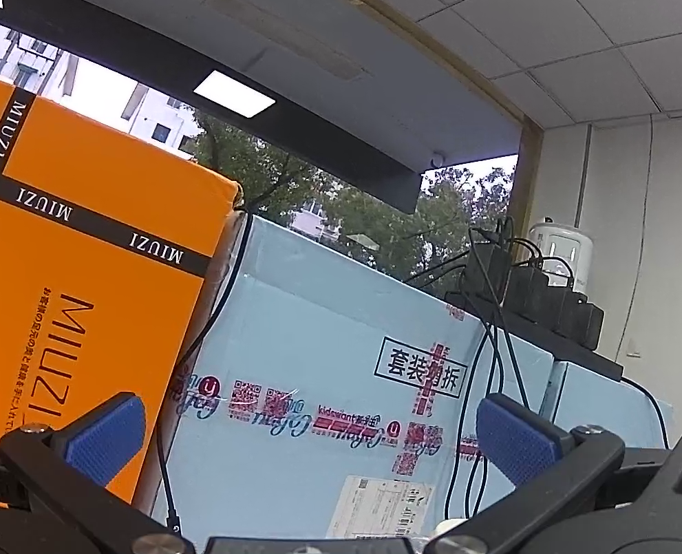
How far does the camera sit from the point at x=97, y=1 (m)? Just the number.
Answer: 3.06
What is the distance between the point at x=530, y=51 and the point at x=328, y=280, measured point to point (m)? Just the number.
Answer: 2.63
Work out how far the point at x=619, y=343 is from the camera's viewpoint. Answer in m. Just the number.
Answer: 2.42
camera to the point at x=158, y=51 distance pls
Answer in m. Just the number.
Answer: 3.44
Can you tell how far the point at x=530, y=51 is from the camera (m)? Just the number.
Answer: 2.50
